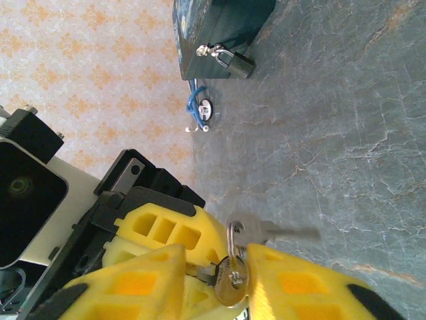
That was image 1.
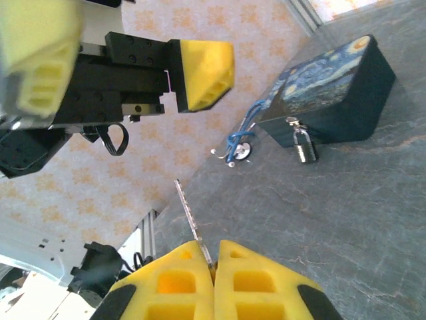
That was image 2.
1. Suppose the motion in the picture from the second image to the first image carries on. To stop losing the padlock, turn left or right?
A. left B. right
A.
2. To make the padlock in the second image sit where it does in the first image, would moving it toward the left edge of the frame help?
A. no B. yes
B.
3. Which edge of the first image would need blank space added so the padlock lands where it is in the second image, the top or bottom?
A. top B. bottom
A.
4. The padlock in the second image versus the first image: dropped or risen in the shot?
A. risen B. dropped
B.
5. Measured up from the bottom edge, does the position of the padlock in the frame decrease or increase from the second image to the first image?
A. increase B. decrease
A.
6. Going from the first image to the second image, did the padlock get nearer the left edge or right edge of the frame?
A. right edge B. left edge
A.
